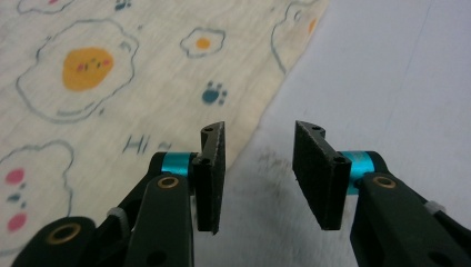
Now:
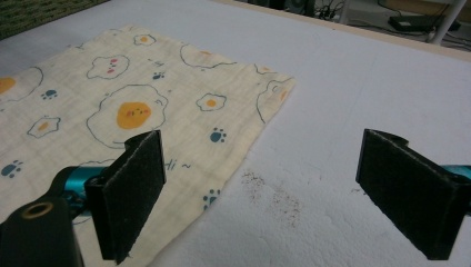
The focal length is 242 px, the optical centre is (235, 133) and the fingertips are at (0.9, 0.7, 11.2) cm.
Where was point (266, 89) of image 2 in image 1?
[284, 17]
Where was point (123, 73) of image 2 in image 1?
[72, 4]
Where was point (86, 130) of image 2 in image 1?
[16, 96]
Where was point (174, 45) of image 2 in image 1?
out of view
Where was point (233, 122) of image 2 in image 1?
[237, 73]
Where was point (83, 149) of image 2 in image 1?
[15, 127]
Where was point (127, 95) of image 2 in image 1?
[77, 37]
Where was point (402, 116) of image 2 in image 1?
out of view
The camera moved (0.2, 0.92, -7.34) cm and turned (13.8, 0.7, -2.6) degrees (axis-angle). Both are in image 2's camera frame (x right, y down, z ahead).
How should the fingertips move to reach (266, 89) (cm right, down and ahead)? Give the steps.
Same point in image 1: (284, 17)
Lens distortion: small
Corrected for the turn = (284, 17) rotated by (-13.8, -0.7, 2.6) degrees = (281, 85)
Disparity in x = 281 − 266 = 15 px
Pixels from centre = 281 − 235 = 46 px
Depth = (focal length × move right − pixels from centre × move ahead) / disparity = (242 × 0.2 − 46 × (-7.34)) / 15 = (48.4 − (-337.64)) / 15 = 386.04 / 15 = 25.7 cm
Right of the camera = (x − centre x) × depth / focal length = (266 − 235) × 25.7 / 242 = 3.3 cm
Down from the camera = (y − centre y) × depth / focal length = (89 − 133) × 25.7 / 242 = -4.7 cm
Offset = (right, down, depth) − fingertips = (3.3, -4.7, 25.7) − (0.9, 0.7, 11.2) = (2.4, -5.4, 14.5) cm
Between the fingers? no
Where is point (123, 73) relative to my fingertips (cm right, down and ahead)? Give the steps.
Same point in image 1: (72, 4)
Lens distortion: small
Corrected for the turn = (72, 4) rotated by (-13.8, -0.7, 2.6) degrees = (87, 64)
Disparity in x = 87 − 123 = -36 px
Pixels from centre = 87 − 235 = -148 px
Depth = (focal length × move right − pixels from centre × move ahead) / disparity = (242 × 0.2 − (-148) × (-7.34)) / (-36) = (48.4 − 1086.32) / (-36) = -1037.92 / (-36) = 28.8 cm
Right of the camera = (x − centre x) × depth / focal length = (123 − 235) × 28.8 / 242 = -13.3 cm
Down from the camera = (y − centre y) × depth / focal length = (73 − 133) × 28.8 / 242 = -7.1 cm
Offset = (right, down, depth) − fingertips = (-13.3, -7.1, 28.8) − (0.9, 0.7, 11.2) = (-14.2, -7.8, 17.6) cm
Between the fingers? no
